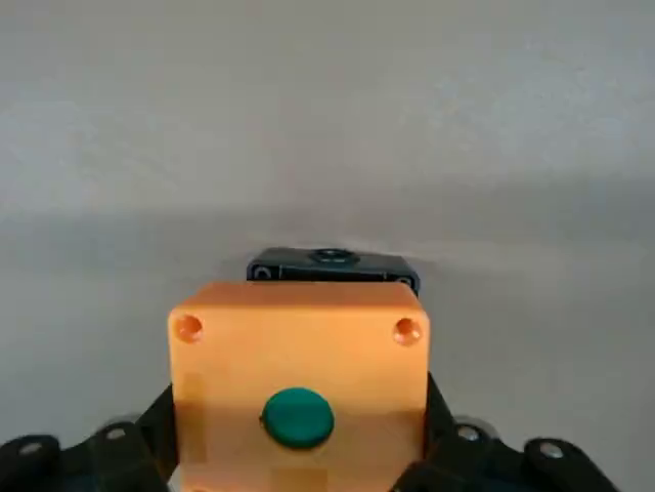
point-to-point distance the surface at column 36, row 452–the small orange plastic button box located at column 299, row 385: 0.06 m
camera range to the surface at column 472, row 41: 0.17 m
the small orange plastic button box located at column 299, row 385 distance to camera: 0.11 m
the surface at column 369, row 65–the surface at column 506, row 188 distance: 0.08 m
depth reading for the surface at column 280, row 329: 0.11 m
